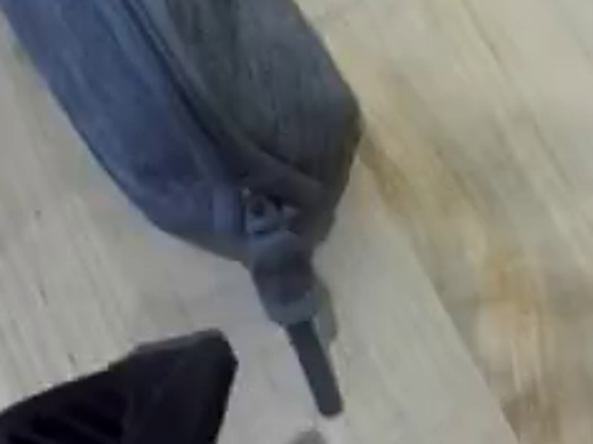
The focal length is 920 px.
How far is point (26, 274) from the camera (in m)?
0.30
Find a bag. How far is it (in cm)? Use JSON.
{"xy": [167, 36], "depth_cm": 24.1}
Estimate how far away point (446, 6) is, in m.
0.34
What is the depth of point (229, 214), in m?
0.27
